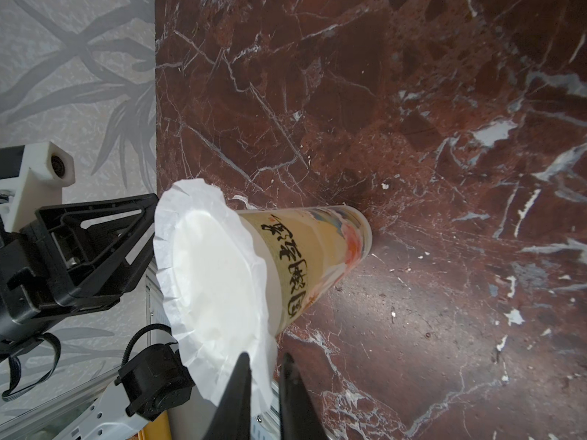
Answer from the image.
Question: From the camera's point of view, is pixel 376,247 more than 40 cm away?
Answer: No

